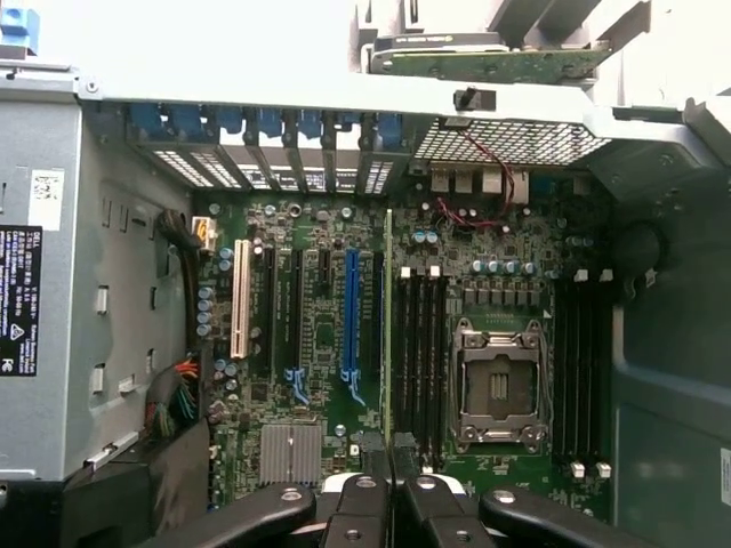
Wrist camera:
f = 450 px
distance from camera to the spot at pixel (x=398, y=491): 10 centimeters.
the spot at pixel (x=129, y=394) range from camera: 25 centimeters.
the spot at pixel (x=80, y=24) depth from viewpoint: 35 centimeters.
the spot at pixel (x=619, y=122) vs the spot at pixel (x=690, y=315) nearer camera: The spot at pixel (x=619, y=122).
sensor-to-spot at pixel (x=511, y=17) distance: 34 centimeters.
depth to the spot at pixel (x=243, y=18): 36 centimeters.
